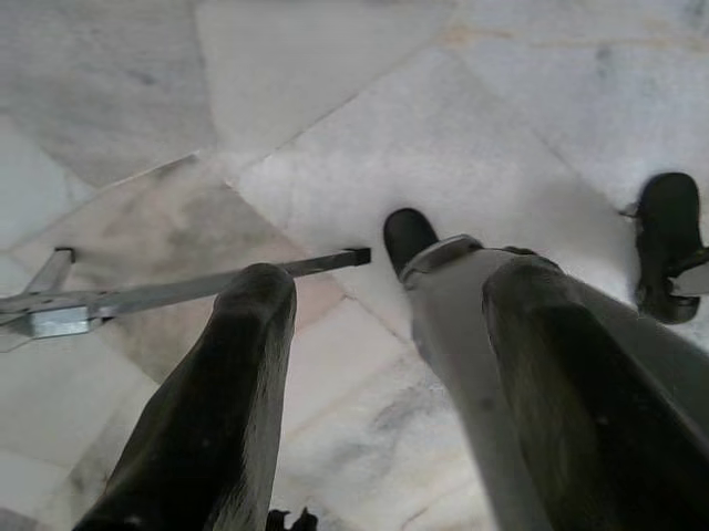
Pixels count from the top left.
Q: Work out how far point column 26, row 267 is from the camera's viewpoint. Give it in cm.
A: ~65.4 cm
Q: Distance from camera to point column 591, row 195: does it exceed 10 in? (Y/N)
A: Y
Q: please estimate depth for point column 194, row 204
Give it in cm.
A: ~61.4 cm
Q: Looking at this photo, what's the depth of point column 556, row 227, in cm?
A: ~58.6 cm
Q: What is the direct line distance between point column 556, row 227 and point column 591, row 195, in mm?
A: ~59 mm
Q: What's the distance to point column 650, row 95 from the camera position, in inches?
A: ~21.5 in
